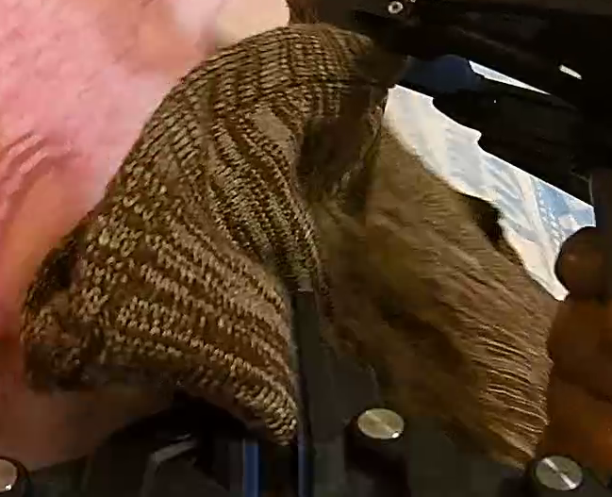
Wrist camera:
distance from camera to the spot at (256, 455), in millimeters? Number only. 82
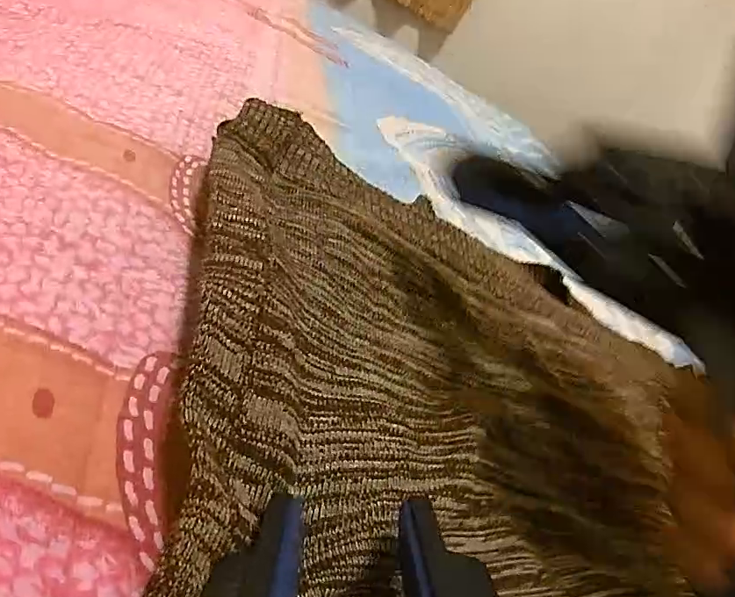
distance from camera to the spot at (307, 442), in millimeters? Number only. 125
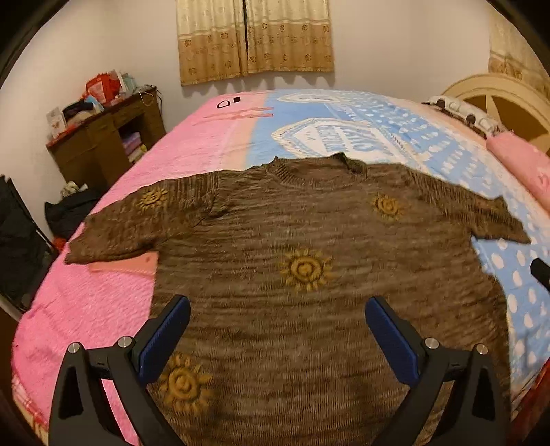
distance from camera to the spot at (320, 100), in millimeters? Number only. 771
